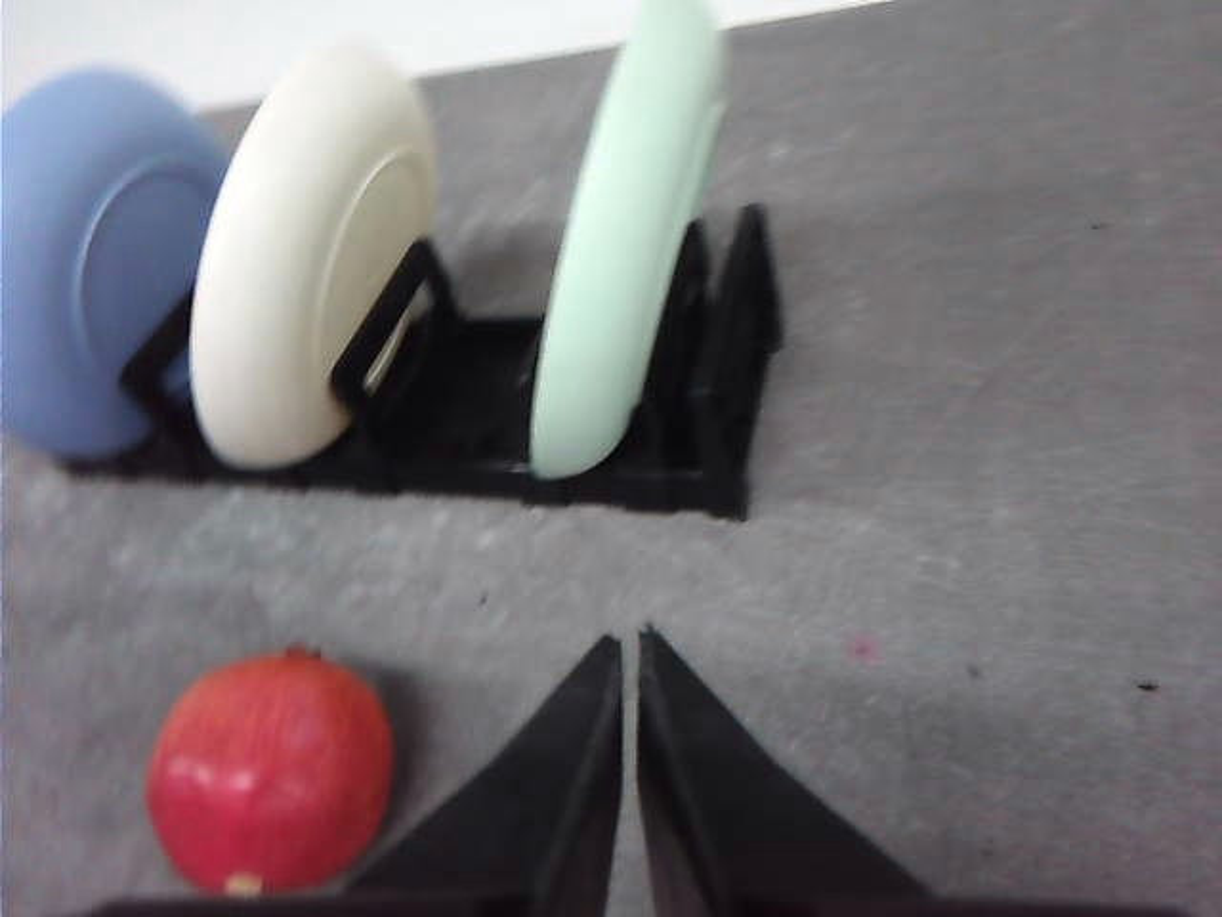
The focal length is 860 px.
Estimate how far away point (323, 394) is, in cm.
37.5
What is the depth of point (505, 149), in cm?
63.6
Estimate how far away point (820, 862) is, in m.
0.071
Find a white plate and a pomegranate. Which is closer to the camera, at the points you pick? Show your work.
White plate: pixel (329, 191), depth: about 32.7 cm
Pomegranate: pixel (273, 755), depth: about 27.2 cm
Compare the depths: 27.2 < 32.7
Closer: pomegranate
